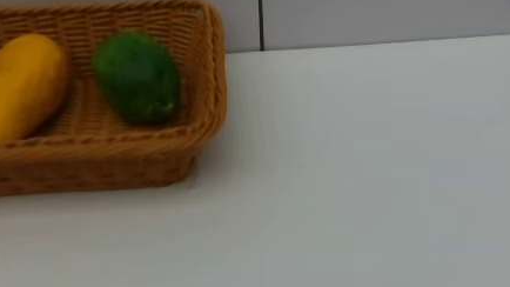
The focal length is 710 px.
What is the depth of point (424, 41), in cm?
68.8
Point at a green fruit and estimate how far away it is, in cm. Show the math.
Position in the image: (135, 72)
Endpoints: (117, 34), (160, 122)
Apparent size = sqrt((160 - 117)^2 + (122 - 34)^2) = 98 px
Real size: about 7.6 cm
Depth = focal length * real size / apparent size = 710 * 7.6 / 98 = 55.1 cm
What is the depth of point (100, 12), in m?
0.623
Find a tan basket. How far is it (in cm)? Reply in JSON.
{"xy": [84, 151], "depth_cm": 48.9}
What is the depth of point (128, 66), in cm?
55.9
